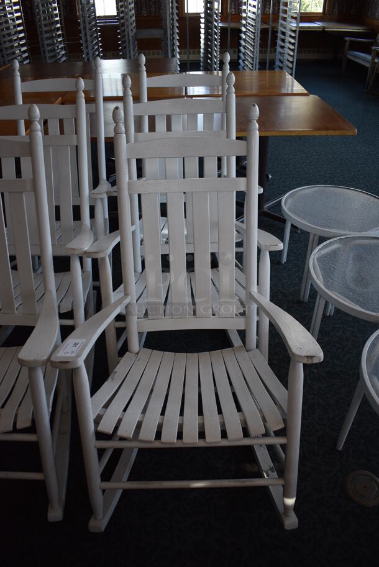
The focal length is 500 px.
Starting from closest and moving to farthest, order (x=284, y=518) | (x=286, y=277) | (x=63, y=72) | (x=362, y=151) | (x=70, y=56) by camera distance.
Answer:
(x=284, y=518), (x=286, y=277), (x=63, y=72), (x=362, y=151), (x=70, y=56)

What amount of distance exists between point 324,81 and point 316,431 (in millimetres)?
7384

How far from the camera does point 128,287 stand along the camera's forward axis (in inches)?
61.8

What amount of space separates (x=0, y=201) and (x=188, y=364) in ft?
2.49

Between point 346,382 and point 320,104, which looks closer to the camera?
point 346,382

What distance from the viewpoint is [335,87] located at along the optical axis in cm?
746

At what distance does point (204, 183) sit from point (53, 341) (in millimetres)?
645

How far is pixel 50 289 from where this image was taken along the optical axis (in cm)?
157

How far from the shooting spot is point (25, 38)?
621cm

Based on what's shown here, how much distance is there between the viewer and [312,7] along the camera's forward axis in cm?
946

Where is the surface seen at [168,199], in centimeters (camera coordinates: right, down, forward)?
(-7, -27, 156)

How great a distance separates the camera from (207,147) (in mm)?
1538

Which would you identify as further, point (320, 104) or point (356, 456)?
point (320, 104)

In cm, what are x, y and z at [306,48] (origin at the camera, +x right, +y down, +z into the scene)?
(227, -455, 961)

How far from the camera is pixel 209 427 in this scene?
1.28 metres

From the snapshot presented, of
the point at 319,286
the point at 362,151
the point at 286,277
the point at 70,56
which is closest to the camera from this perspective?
the point at 319,286

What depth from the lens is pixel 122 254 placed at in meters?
1.58

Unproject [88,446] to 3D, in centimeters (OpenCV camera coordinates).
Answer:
(-26, 42, 129)

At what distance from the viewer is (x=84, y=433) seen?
50.3 inches

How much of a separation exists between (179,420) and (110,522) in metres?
0.45

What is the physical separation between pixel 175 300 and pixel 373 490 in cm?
87

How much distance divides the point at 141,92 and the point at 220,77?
1.35ft

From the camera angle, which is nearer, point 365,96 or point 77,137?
point 77,137
